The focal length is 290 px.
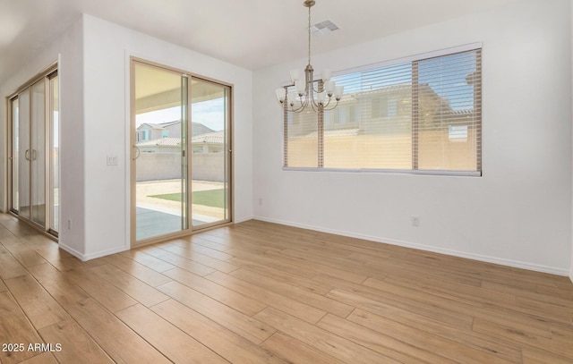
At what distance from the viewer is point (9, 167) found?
19.1 feet

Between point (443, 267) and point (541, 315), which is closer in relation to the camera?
point (541, 315)

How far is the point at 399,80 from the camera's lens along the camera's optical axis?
3686mm

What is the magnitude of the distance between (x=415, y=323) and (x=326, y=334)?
62 cm

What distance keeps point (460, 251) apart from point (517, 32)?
233cm

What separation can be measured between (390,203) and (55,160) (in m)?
4.61

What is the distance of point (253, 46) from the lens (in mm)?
4062

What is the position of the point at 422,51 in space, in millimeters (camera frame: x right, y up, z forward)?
(1609, 1550, 3482)

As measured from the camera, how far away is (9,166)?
5.82 meters

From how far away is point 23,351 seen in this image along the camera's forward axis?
166 centimetres

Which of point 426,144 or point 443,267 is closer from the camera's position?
point 443,267

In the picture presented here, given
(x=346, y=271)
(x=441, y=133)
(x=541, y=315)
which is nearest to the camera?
(x=541, y=315)

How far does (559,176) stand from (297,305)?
274 cm

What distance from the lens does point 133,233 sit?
3.61 metres

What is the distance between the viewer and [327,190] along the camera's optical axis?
4359 mm

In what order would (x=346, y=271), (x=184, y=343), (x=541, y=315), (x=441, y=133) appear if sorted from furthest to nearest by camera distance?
(x=441, y=133) > (x=346, y=271) > (x=541, y=315) > (x=184, y=343)

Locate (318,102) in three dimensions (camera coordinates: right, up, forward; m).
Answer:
(0.32, 0.80, 2.94)

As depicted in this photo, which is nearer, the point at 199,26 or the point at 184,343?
the point at 184,343

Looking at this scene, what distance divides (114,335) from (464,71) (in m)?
3.99

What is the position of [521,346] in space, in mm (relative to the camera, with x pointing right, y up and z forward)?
(1366, -957, 1706)

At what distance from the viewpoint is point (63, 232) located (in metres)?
3.58

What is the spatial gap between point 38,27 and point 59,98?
80cm

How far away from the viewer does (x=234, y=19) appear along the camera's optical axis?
128 inches
